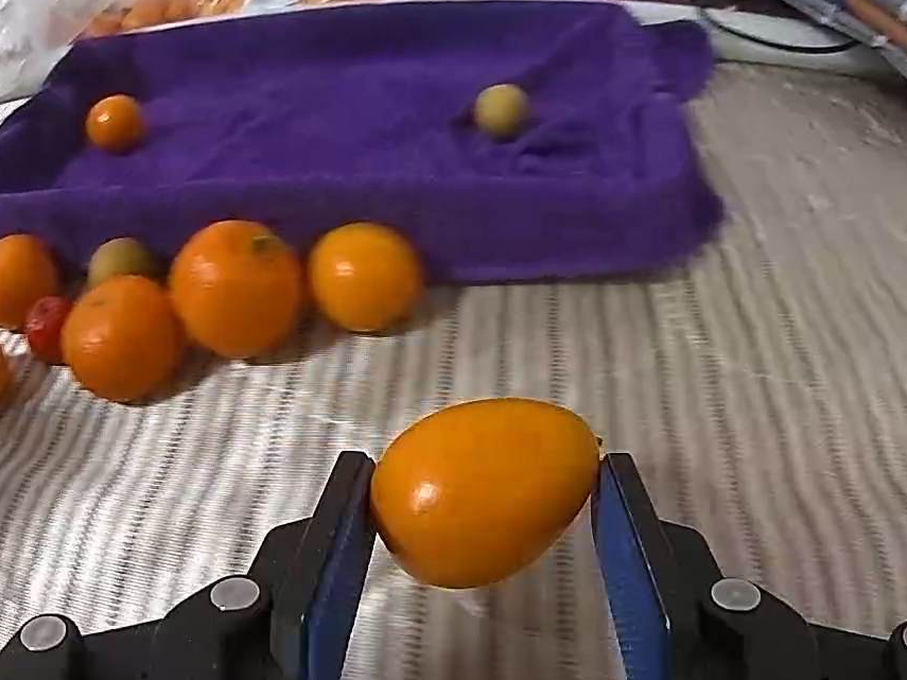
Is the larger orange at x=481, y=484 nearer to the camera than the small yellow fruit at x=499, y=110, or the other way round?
The larger orange

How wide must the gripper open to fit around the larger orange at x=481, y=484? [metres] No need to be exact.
0.04 metres

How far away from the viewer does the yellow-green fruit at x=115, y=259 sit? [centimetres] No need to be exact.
21 centimetres

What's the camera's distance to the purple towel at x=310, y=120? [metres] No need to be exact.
0.31 metres

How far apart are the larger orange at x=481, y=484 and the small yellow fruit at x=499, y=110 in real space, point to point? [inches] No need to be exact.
8 inches

